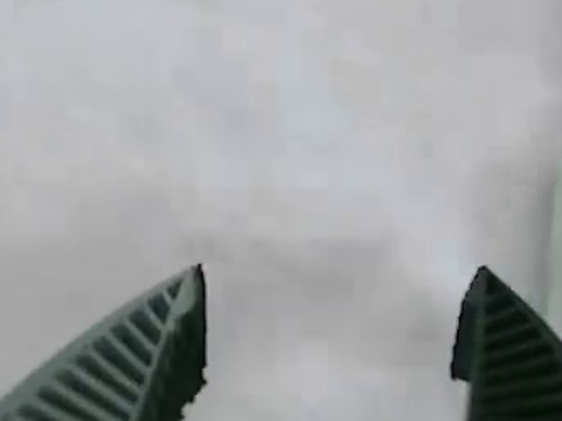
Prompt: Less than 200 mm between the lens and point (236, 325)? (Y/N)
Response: Y

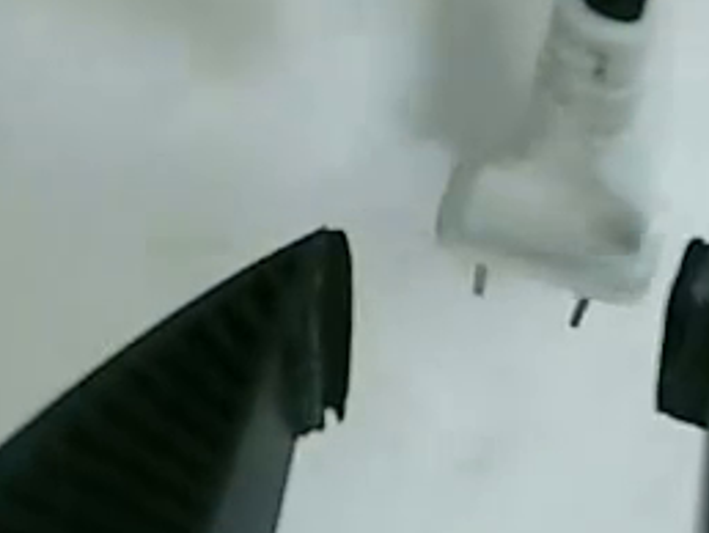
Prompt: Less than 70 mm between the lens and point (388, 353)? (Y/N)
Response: N

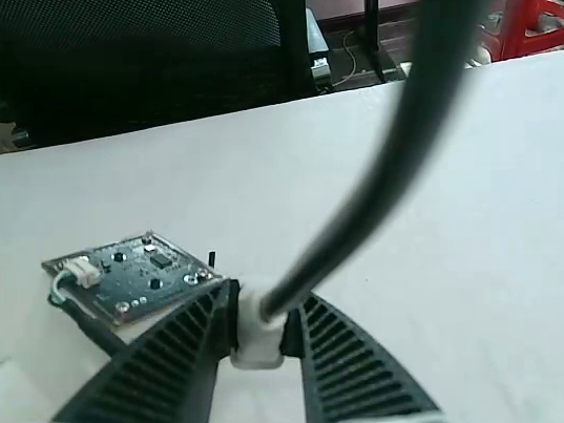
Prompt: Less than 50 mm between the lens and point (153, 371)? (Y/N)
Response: N

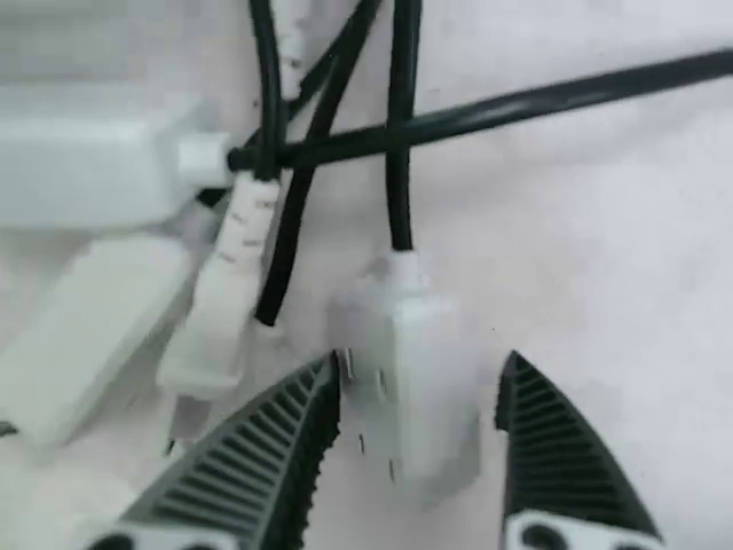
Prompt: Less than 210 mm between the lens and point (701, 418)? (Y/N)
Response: Y

